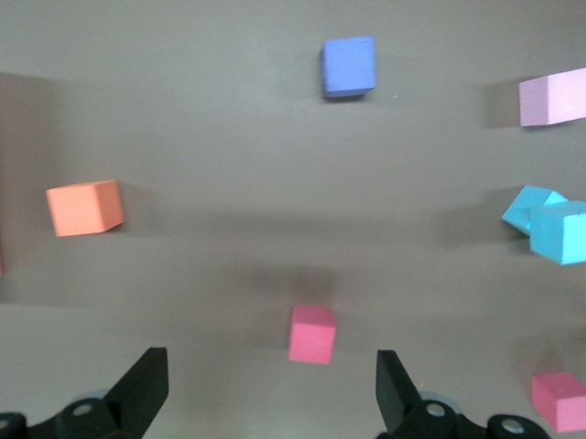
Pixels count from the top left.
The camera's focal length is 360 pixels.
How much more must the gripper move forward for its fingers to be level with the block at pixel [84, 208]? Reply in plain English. The block at pixel [84, 208] is 11.5 inches ahead.
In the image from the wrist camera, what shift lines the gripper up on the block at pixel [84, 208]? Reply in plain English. Slide 10.2 inches to the left and 2.2 inches up.
